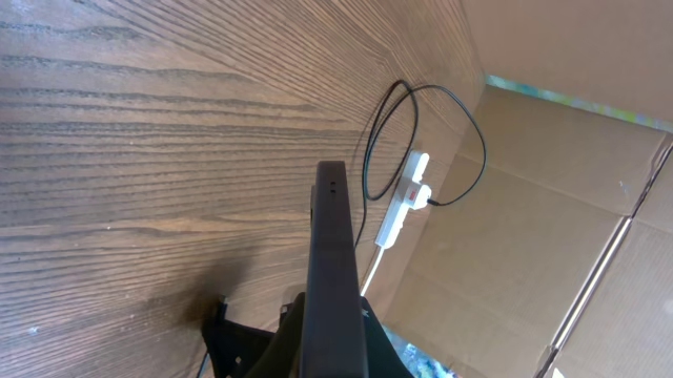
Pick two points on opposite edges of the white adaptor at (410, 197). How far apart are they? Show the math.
Real size ≈ 20.7 cm
Endpoints: (391, 246), (428, 154)
Size in pixels = √((428 - 391)² + (246 - 154)²) = 99 px
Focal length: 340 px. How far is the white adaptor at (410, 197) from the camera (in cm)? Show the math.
Distance from the camera = focal length × real size / size in pixels = 340 × 20.7 / 99 = 71.1 cm
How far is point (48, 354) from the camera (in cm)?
22.4
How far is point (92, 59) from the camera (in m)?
0.178
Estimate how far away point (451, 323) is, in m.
1.012
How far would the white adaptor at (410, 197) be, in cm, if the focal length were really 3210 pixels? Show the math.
Distance from the camera = focal length × real size / size in pixels = 3210 × 20.7 / 99 = 671.2 cm
